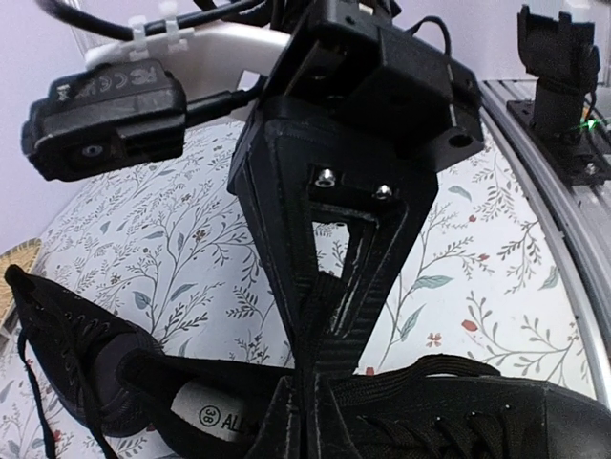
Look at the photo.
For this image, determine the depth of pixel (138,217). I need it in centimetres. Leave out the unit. 38.9
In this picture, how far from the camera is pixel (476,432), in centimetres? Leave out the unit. 9.9
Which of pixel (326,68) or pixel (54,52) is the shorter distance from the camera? pixel (326,68)
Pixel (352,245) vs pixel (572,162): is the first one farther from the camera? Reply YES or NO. NO
